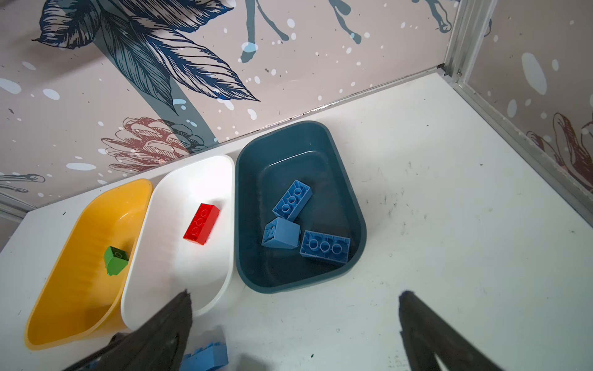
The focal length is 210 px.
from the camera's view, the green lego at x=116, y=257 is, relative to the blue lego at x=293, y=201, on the left.
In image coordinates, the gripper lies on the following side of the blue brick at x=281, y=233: right.
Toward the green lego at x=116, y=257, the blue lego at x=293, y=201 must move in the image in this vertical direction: down.
